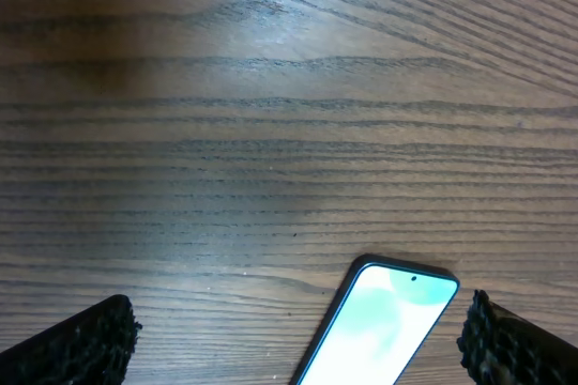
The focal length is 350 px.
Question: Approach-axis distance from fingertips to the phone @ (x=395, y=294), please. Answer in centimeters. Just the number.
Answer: 8.6

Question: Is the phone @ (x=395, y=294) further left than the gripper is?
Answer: nope

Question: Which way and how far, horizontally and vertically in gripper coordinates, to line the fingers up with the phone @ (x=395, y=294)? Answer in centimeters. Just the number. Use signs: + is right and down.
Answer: [5.4, 7.1]

